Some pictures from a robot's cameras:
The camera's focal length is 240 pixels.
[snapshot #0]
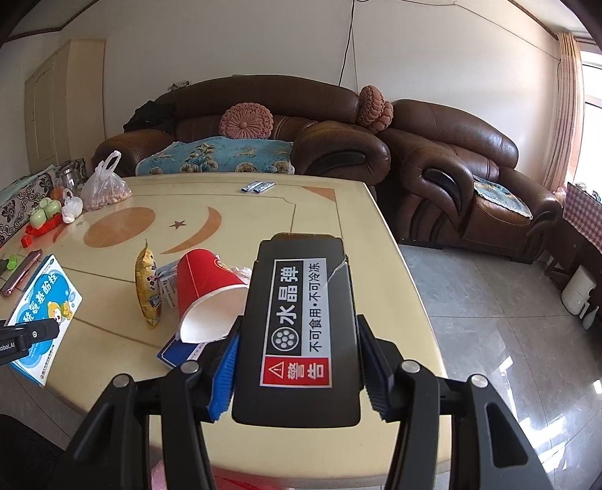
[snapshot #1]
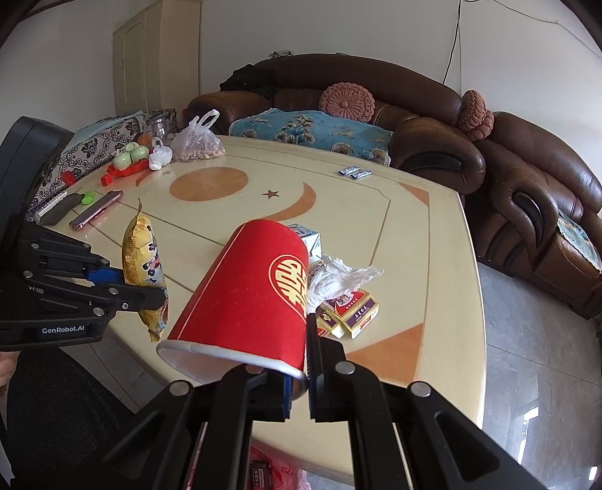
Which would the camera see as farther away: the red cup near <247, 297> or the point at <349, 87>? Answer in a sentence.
Between the red cup near <247, 297> and the point at <349, 87>, the greater distance from the camera belongs to the point at <349, 87>.
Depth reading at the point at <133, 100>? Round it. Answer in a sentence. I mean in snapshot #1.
The camera sees the point at <133, 100> at a depth of 203 centimeters.
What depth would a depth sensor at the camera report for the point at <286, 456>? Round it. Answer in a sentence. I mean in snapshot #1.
In camera coordinates, the point at <286, 456> has a depth of 17 centimeters.
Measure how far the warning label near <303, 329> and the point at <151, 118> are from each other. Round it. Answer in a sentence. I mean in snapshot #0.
From the warning label near <303, 329> to the point at <151, 118> it is 193 centimeters.
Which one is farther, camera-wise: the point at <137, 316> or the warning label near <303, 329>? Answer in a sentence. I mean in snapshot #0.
Between the warning label near <303, 329> and the point at <137, 316>, the one that lies farther from the camera is the point at <137, 316>.
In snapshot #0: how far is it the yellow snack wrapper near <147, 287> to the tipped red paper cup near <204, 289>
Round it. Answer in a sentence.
The 3D distance between the yellow snack wrapper near <147, 287> and the tipped red paper cup near <204, 289> comes to 11 centimeters.
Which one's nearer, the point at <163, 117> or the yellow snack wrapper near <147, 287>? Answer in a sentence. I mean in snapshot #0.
Measured from the camera, the closer of the point at <163, 117> and the yellow snack wrapper near <147, 287> is the yellow snack wrapper near <147, 287>.
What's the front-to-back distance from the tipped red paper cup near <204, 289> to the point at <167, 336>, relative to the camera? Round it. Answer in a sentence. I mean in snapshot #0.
The difference in camera distance, the point at <167, 336> minus the tipped red paper cup near <204, 289>, is 5 centimeters.
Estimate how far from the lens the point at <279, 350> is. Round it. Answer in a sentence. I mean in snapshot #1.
The depth of the point at <279, 350> is 8 centimeters.
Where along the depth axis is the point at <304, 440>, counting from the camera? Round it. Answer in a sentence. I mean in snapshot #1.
The point at <304, 440> is at a depth of 18 centimeters.
